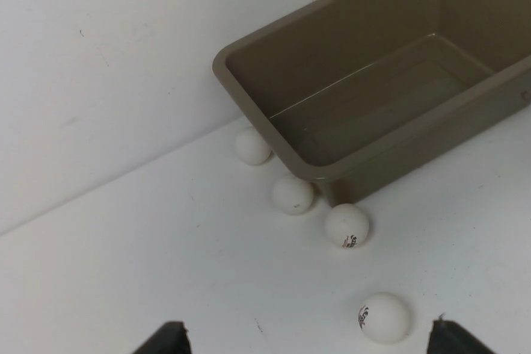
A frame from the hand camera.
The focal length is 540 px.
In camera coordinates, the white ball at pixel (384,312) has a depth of 42 centimeters.
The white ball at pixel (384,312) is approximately 4 centimeters in width.
